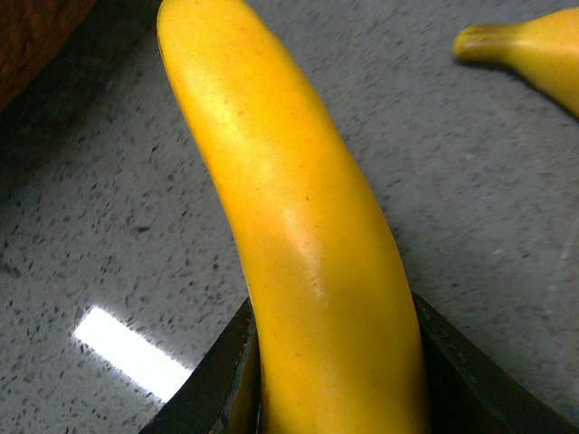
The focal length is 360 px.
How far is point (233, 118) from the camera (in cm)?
8.0
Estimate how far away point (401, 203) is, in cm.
15.4
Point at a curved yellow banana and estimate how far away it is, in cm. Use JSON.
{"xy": [340, 348], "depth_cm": 6.7}
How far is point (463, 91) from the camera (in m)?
0.173
